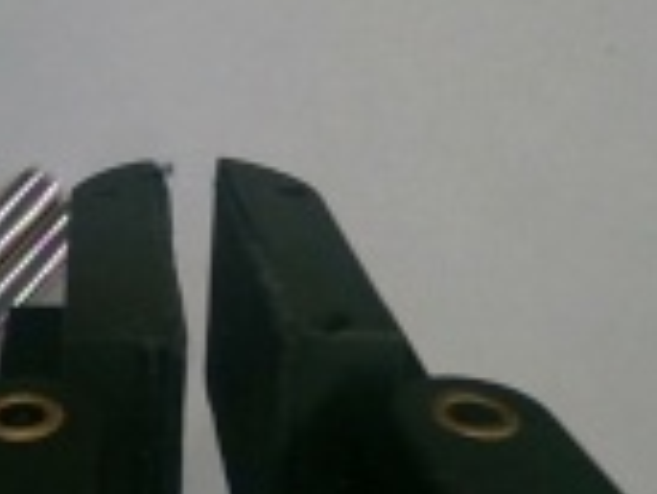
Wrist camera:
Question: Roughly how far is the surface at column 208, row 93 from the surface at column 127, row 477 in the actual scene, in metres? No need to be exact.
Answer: The distance of the surface at column 208, row 93 from the surface at column 127, row 477 is about 0.10 m.

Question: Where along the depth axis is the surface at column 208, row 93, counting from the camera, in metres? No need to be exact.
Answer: Along the camera's viewing axis, the surface at column 208, row 93 is 0.17 m out.

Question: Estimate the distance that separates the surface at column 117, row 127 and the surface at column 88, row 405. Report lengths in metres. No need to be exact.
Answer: A straight line from the surface at column 117, row 127 to the surface at column 88, row 405 would be 0.10 m long.

